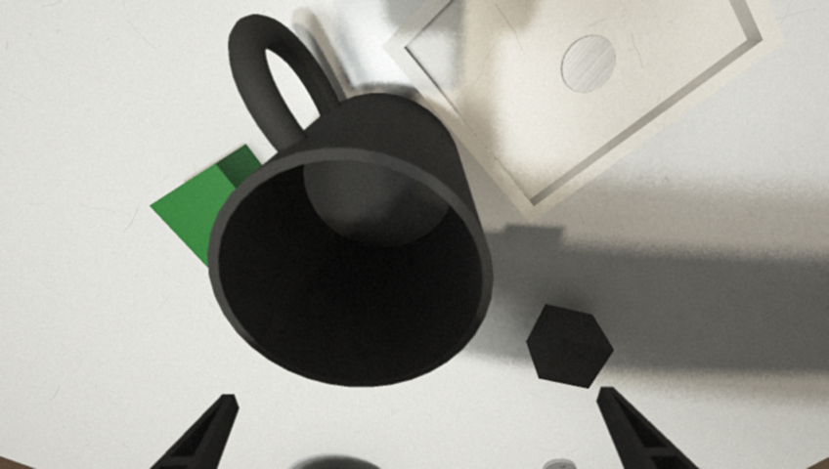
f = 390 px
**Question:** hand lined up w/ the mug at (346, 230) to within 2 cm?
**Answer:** no

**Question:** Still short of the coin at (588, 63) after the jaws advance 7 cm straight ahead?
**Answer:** yes

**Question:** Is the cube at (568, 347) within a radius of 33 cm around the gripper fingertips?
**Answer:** yes

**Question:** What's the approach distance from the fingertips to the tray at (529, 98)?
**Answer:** Looks like 0.116 m.

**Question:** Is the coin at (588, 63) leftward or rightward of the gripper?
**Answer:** Right, that's it.

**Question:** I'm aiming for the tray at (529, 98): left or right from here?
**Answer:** right

